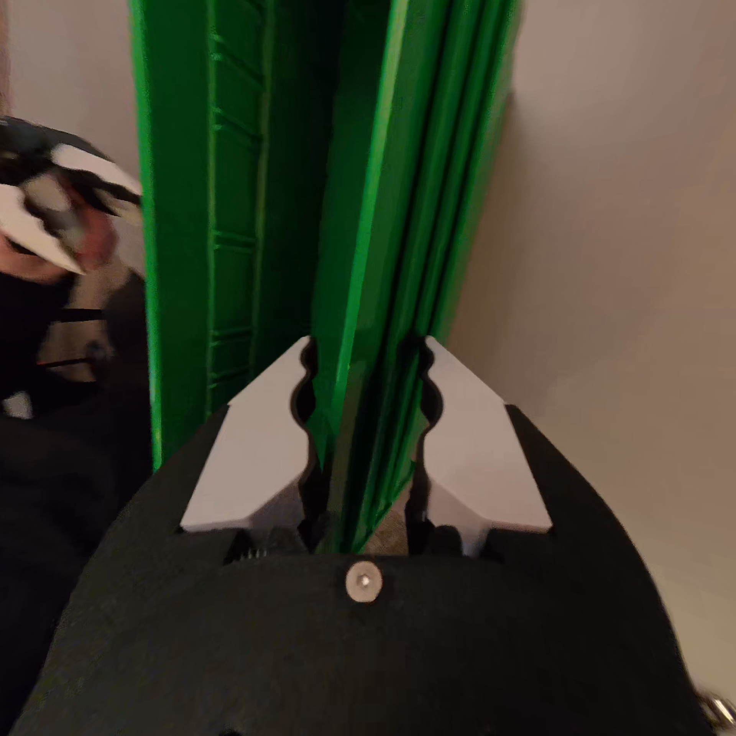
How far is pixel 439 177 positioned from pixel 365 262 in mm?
55

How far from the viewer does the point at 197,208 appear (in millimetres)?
141

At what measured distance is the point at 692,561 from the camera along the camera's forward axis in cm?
21.0

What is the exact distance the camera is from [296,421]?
0.282 ft

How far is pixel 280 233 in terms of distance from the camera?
0.183 m

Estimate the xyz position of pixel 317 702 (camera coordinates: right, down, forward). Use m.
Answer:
(-0.006, 0.041, 0.038)

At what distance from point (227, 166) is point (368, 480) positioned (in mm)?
165

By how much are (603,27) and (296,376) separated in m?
0.274

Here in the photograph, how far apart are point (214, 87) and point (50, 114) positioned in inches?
23.37

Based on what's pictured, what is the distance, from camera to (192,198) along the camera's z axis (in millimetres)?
138

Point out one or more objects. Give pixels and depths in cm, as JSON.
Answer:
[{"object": "green bins", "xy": [401, 238], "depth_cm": 11.6}]

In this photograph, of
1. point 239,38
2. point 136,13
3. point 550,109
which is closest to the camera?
point 136,13

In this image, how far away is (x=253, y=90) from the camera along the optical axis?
0.145 meters

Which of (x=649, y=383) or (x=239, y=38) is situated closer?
(x=239, y=38)

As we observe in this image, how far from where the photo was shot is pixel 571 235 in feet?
0.686

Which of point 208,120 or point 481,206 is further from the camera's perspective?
point 481,206

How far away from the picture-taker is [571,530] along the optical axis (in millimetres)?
61

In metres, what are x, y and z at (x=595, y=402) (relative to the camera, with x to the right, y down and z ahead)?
(0.162, 0.025, 0.220)
